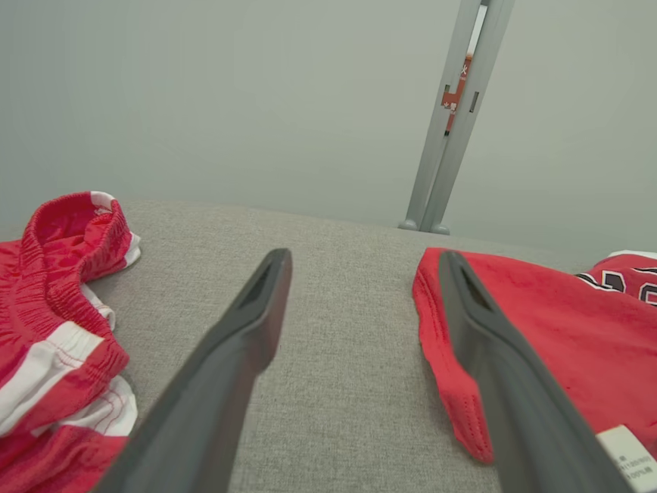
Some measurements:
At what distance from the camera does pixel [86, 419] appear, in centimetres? 17.1 cm.
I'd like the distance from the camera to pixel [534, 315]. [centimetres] 25.0 cm.
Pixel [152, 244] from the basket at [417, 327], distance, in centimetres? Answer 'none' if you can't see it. none
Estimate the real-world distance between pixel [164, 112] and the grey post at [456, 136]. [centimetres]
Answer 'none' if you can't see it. 51.5 cm.
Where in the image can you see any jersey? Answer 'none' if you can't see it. [588, 338]
